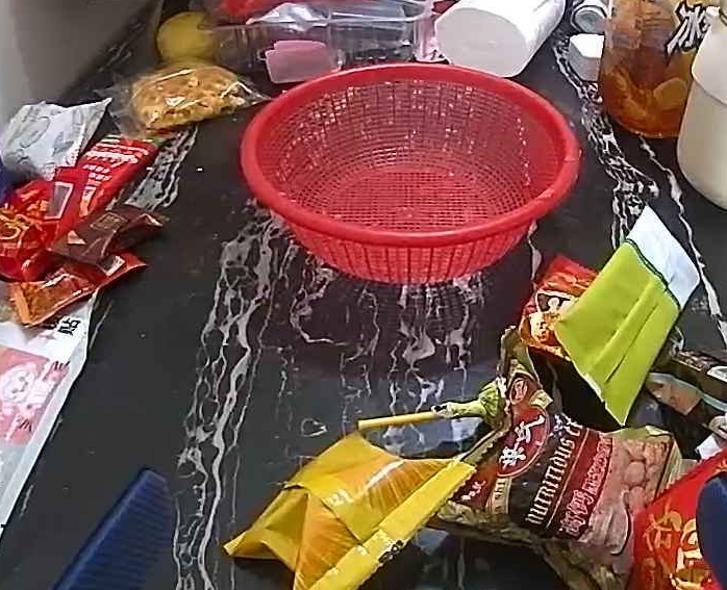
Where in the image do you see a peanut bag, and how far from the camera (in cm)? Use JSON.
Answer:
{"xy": [576, 488], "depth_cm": 19.2}

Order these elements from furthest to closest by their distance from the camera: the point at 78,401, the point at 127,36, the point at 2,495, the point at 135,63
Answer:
the point at 127,36
the point at 135,63
the point at 78,401
the point at 2,495

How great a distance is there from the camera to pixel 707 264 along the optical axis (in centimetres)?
33.1

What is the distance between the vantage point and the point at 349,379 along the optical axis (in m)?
0.292

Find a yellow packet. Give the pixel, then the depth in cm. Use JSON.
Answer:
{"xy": [352, 519], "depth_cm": 19.7}

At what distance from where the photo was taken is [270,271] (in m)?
0.348

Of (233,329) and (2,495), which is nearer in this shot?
(2,495)

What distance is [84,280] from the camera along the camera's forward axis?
1.107 feet

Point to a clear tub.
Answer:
(316, 4)

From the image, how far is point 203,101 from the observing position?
0.461 meters

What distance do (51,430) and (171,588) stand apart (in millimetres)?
103

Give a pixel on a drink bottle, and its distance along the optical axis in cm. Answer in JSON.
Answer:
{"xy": [659, 20], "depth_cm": 35.9}

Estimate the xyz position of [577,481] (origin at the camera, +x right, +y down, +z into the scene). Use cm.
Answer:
(6.8, 6.1, 19.3)

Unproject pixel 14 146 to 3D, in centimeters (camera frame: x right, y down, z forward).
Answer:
(-25.9, -10.7, 41.1)

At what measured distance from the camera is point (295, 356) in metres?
0.304

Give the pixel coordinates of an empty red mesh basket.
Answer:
(411,171)

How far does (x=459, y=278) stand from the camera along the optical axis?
335mm

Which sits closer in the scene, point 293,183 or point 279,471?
point 279,471

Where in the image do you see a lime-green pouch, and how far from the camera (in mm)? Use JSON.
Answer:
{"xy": [623, 327], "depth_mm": 267}

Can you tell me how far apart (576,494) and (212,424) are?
0.161 m

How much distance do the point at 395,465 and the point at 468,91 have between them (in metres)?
0.263

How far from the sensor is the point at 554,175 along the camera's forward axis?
0.317 m

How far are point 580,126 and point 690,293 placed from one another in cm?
18.5
